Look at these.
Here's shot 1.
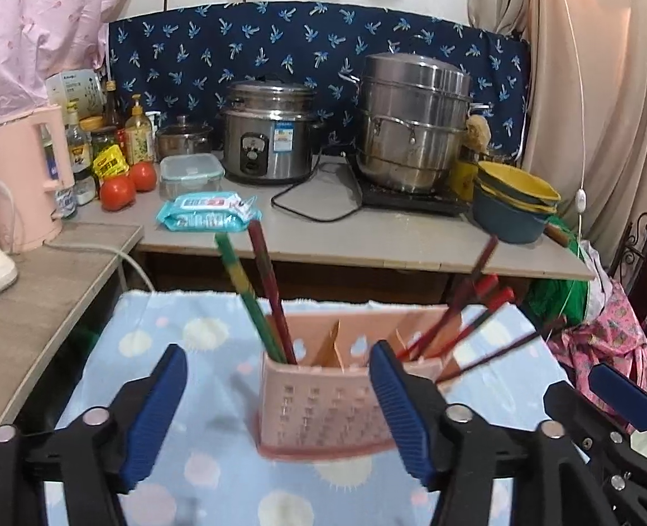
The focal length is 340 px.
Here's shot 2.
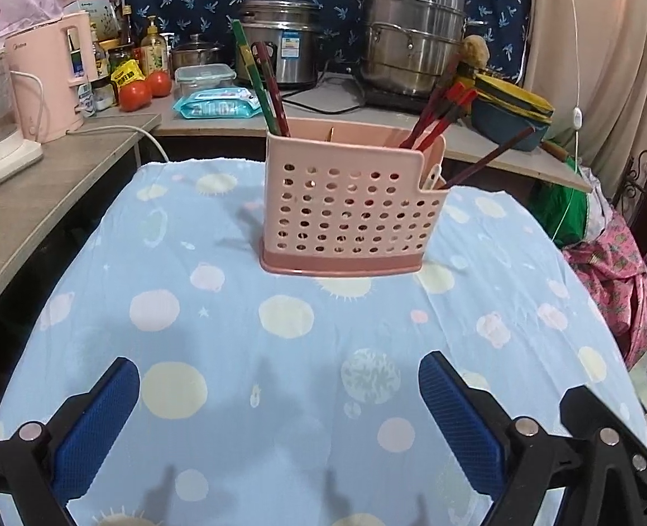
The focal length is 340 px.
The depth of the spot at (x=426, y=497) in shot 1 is 10.8 inches.
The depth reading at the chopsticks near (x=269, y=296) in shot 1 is 10.1 inches.
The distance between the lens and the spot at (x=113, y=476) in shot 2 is 6.8 inches.
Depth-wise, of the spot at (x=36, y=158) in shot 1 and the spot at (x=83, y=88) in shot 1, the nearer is the spot at (x=36, y=158) in shot 1.
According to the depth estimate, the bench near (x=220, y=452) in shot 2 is 8.2 inches from the camera.
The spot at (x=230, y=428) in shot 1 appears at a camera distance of 12.4 inches.
